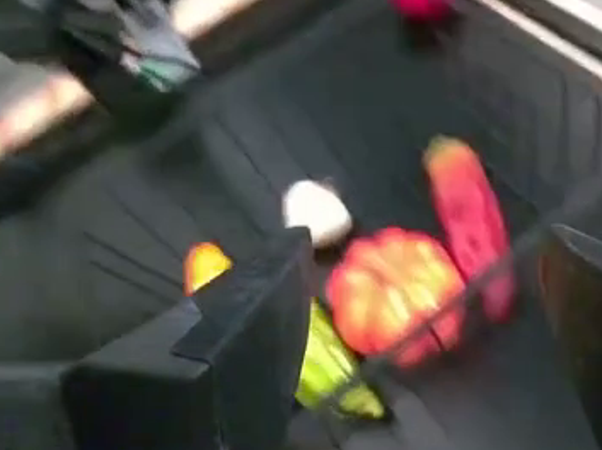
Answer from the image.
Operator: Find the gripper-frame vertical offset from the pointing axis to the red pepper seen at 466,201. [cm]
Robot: 10.5 centimeters down
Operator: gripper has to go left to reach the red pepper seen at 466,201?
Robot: no
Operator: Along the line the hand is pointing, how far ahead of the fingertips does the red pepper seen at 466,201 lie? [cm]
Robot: 24.3 centimeters
